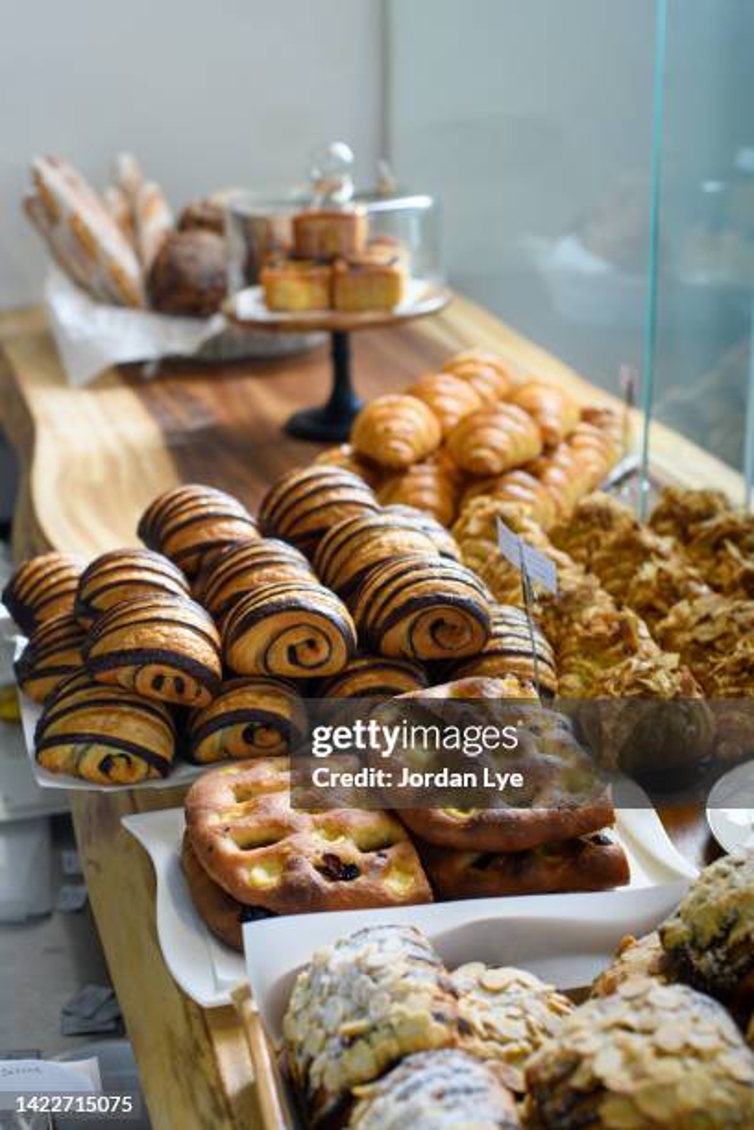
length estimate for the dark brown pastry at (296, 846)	0.15m
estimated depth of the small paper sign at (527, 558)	1.43m
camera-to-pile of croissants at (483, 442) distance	1.96m
